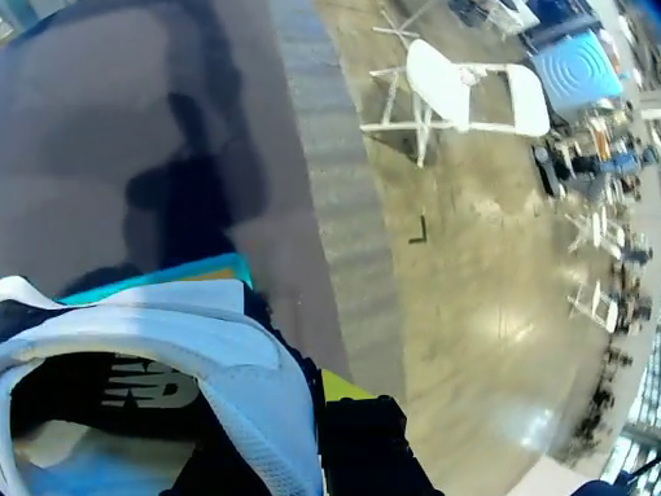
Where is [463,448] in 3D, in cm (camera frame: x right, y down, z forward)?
(123.7, 172.0, 172.7)

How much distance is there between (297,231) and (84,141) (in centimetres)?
34.7

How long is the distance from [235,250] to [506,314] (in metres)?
2.173

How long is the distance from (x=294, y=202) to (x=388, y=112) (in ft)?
4.063

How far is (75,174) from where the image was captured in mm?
244

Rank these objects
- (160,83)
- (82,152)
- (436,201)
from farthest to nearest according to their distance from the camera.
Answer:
(436,201), (160,83), (82,152)

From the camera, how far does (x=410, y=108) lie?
142.1cm

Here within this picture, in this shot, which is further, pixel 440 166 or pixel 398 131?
pixel 440 166

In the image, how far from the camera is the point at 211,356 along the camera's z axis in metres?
0.066

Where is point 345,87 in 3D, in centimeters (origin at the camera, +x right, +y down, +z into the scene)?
(3.1, -27.2, 40.8)

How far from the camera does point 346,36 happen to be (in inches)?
50.56

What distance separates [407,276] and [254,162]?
3.883 feet

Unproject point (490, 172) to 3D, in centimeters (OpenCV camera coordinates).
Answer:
(117.9, -56.2, 171.5)

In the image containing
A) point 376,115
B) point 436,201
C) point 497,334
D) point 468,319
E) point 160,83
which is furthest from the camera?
point 497,334

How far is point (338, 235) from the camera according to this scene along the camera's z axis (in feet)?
1.297

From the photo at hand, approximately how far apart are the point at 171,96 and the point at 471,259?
5.705 ft

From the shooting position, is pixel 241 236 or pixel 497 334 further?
pixel 497 334

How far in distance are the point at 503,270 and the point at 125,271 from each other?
2.164 metres

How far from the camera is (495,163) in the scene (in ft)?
5.757

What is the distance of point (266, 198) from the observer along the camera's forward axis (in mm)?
353

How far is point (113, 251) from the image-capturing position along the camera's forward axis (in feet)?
0.889

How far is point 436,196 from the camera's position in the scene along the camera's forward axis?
4.832 ft

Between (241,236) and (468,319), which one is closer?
(241,236)
